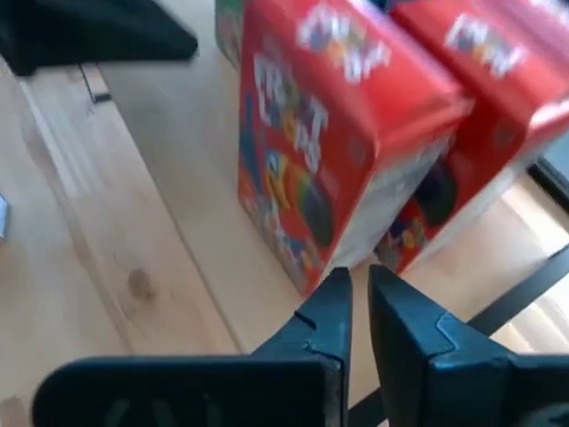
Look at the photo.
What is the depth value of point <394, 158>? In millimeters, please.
~113 millimeters
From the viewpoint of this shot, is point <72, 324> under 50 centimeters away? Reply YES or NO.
YES
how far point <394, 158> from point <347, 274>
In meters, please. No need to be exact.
~0.04 meters
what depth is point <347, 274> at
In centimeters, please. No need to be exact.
~10 centimeters
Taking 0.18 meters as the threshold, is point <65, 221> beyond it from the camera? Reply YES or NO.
YES
